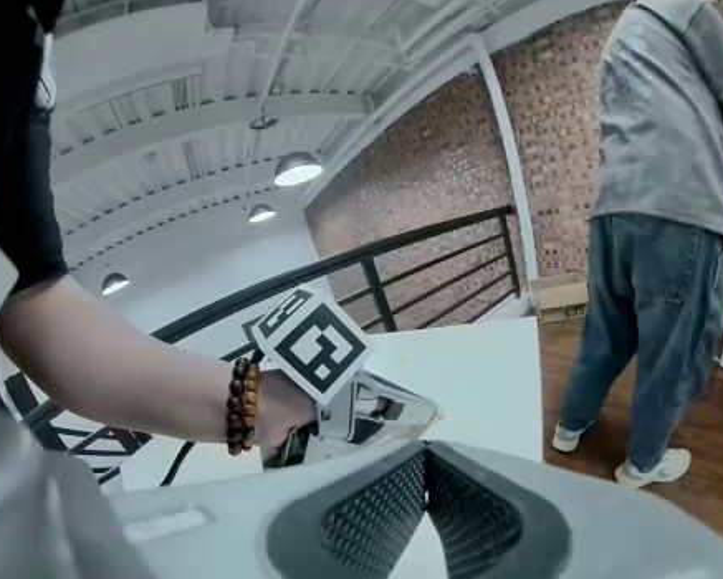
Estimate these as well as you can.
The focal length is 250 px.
Question: Which is farther out, the spot at pixel (566, 207) or the spot at pixel (487, 191)?
Answer: the spot at pixel (487, 191)

Question: The spot at pixel (351, 134) from the spot at pixel (487, 191), distance? Round it.
Answer: approximately 237 cm

Question: What's the depth of the table seen at (477, 361) in this frame? Round it.
Answer: approximately 34 cm

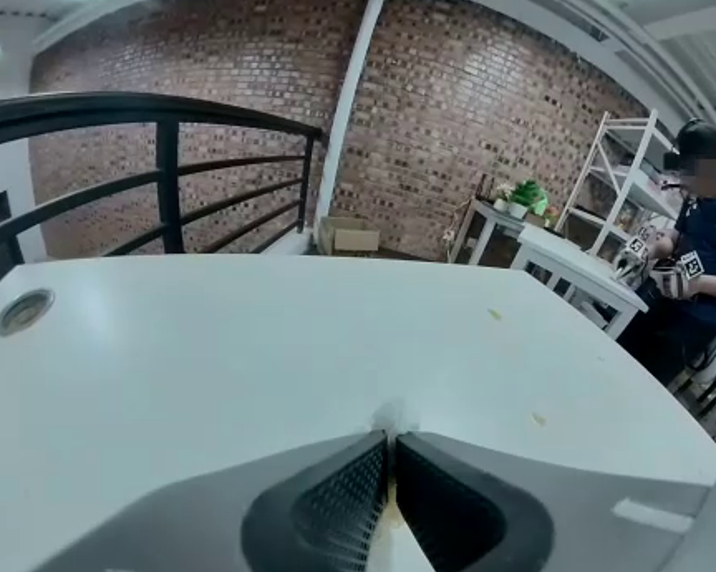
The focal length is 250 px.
Question: Which is farther out, the spot at pixel (476, 221) or the spot at pixel (494, 279)?
Answer: the spot at pixel (476, 221)

Question: The spot at pixel (516, 349) from the spot at pixel (476, 221), distance? Round it.
Answer: approximately 216 cm

Question: What's the depth of the spot at pixel (592, 382) in this frame? Round it.
Answer: approximately 18 cm

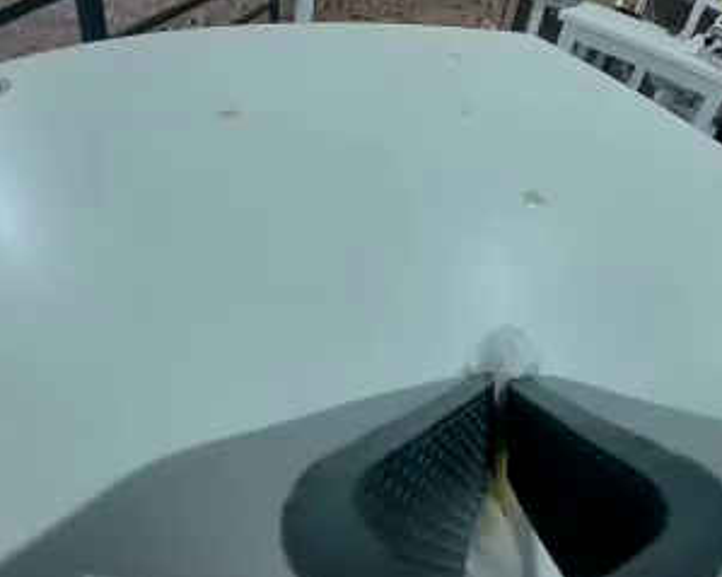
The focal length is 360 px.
Question: Which is farther out, the spot at pixel (578, 452) or the spot at pixel (556, 129)?
Answer: the spot at pixel (556, 129)

Question: The spot at pixel (578, 452) from the spot at pixel (293, 252), distance? Round it.
Answer: approximately 13 cm

Question: What's the depth of the spot at pixel (315, 336) in this frame? Round it.
Answer: approximately 14 cm

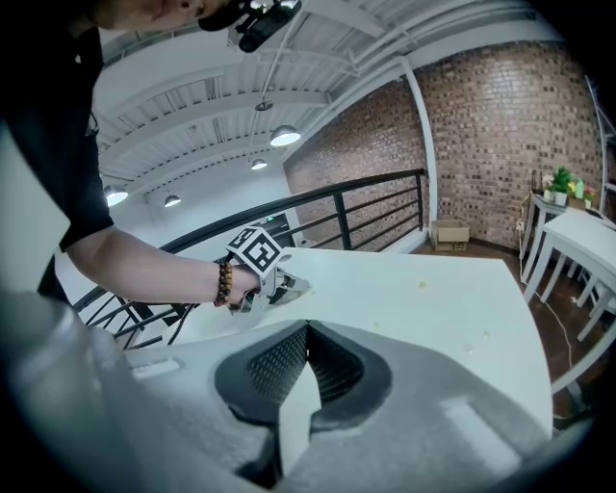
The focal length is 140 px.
Question: Which is farther out, the spot at pixel (259, 177) or the table seen at (413, 309)?
Answer: the spot at pixel (259, 177)

Question: The spot at pixel (259, 177) from the table seen at (413, 309), distance? Round it.
Answer: approximately 617 cm

Question: What's the depth of the spot at pixel (191, 194) in this frame? Round it.
Answer: approximately 420 cm

